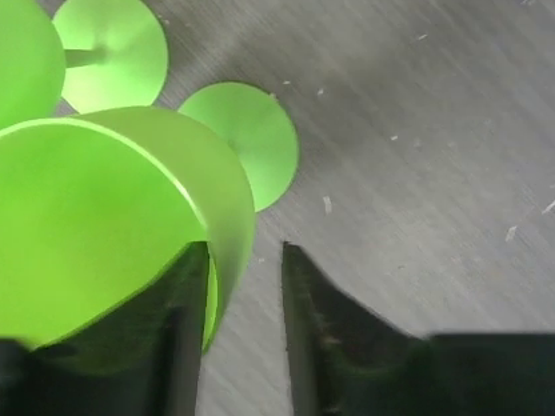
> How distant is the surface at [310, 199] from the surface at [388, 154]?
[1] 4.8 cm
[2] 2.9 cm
[1] 4.8 cm
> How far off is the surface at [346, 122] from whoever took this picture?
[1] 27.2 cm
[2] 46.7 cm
[1] 27.2 cm
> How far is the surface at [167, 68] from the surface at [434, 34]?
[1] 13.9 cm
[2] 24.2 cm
[1] 13.9 cm
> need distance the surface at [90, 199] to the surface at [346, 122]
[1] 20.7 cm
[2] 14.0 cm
[2] 14.0 cm
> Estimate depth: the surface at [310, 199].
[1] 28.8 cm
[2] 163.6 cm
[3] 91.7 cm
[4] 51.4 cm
[1] 28.8 cm
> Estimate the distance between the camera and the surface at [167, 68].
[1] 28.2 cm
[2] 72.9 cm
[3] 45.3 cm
[1] 28.2 cm
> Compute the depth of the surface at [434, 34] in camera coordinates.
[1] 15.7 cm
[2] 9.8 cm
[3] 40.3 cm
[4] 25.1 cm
[4] 25.1 cm
